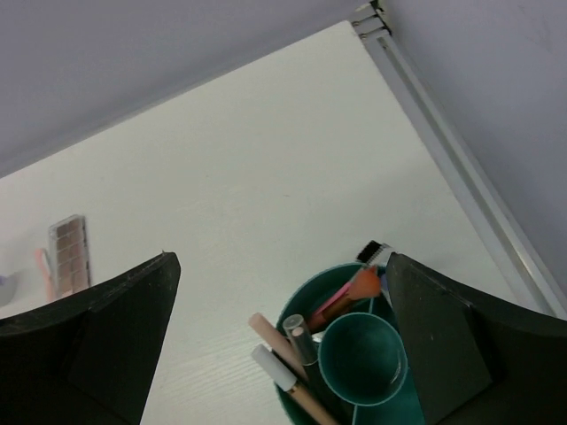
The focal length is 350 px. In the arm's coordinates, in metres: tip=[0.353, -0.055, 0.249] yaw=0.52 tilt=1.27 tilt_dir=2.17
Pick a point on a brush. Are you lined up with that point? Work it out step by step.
Brush: pixel (353, 290)
Going straight down, the gripper lands at: (333, 310)
Error right in the picture ≈ 0.019 m
Error up in the picture ≈ 0.012 m
Picture right, in the arm's axes = (cos(yaw), sin(yaw)) = (cos(0.52), sin(0.52)) = (0.868, 0.497)
Picture up, in the arm's axes = (-sin(yaw), cos(yaw)) = (-0.497, 0.868)
Move = error right · picture right + error up · picture up = 0.019 · (0.868, 0.497) + 0.012 · (-0.497, 0.868) = (0.011, 0.020) m
Goal = tip + move = (0.353, -0.055) + (0.011, 0.020) = (0.364, -0.035) m
Length of the move = √(0.011² + 0.020²) = 0.023 m
Lined up (within 0.02 m)? 0.023 ≥ 0.02, so no
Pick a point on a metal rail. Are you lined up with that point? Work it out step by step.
Metal rail: pixel (443, 150)
Going straight down, the gripper lands at: (333, 310)
Error right in the picture ≈ 0.136 m
Error up in the picture ≈ 0.197 m
Picture right, in the arm's axes = (cos(yaw), sin(yaw)) = (cos(0.52), sin(0.52)) = (0.868, 0.497)
Picture up, in the arm's axes = (-sin(yaw), cos(yaw)) = (-0.497, 0.868)
Move = error right · picture right + error up · picture up = 0.136 · (0.868, 0.497) + 0.197 · (-0.497, 0.868) = (0.020, 0.239) m
Goal = tip + move = (0.353, -0.055) + (0.020, 0.239) = (0.373, 0.184) m
Length of the move = √(0.020² + 0.239²) = 0.240 m
Lined up (within 0.02 m)? 0.240 ≥ 0.02, so no
